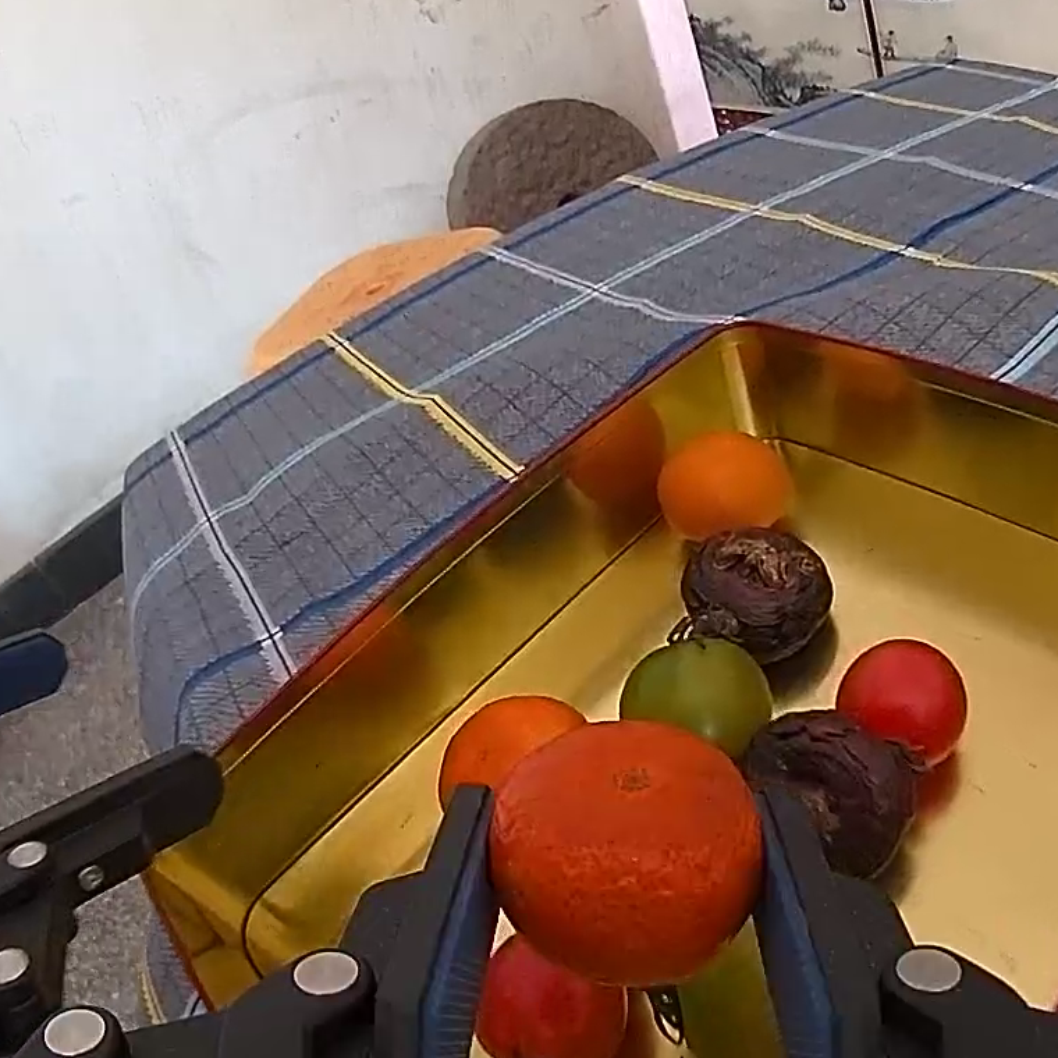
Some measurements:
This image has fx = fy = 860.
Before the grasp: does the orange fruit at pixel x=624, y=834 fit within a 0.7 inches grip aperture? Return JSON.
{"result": false}

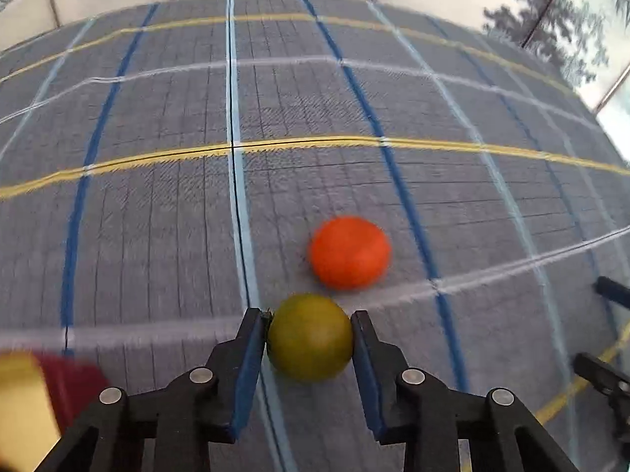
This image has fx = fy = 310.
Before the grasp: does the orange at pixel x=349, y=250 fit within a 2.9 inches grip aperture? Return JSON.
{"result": true}

